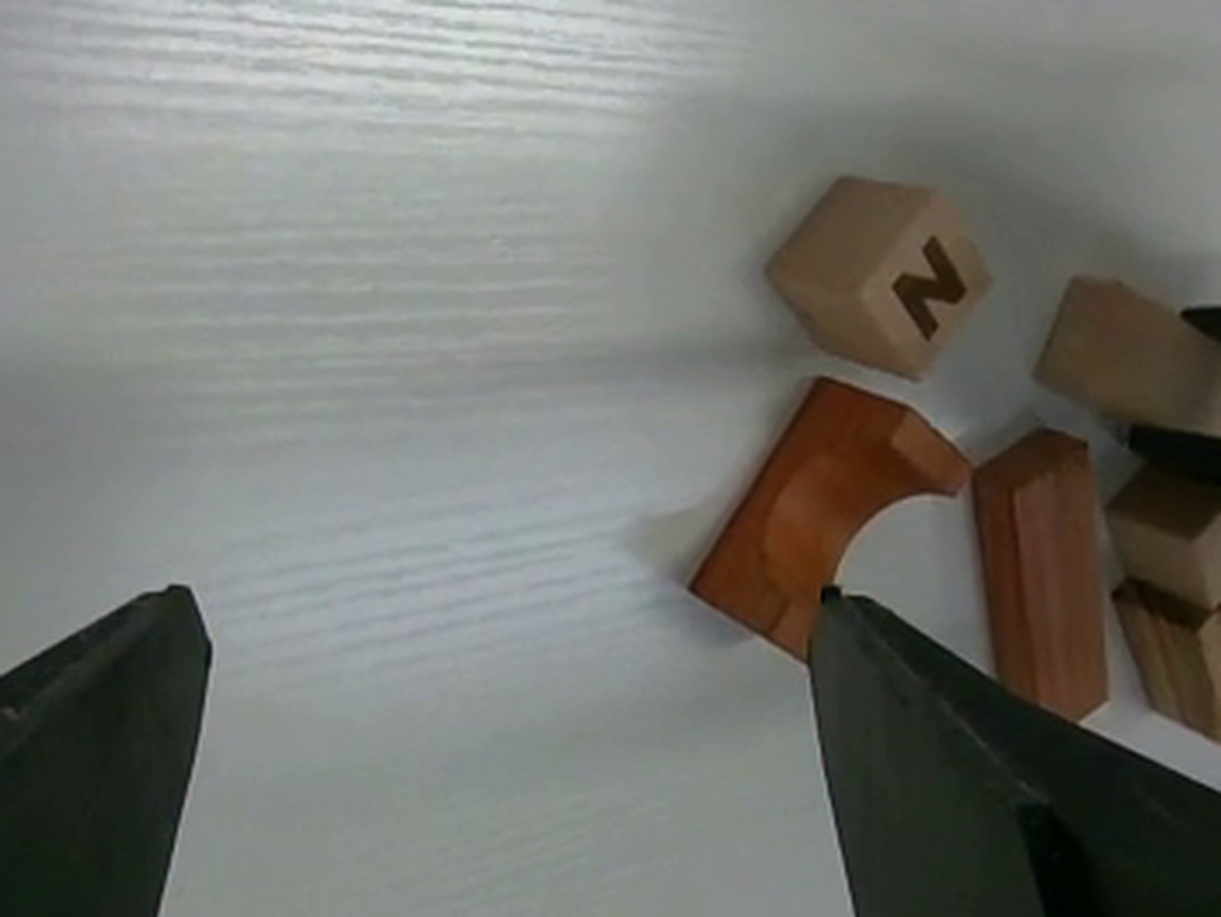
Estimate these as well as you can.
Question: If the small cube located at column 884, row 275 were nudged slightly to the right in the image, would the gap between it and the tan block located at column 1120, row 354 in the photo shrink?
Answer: Yes

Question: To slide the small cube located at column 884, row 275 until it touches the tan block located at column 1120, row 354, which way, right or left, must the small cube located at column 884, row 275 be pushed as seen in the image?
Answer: Right

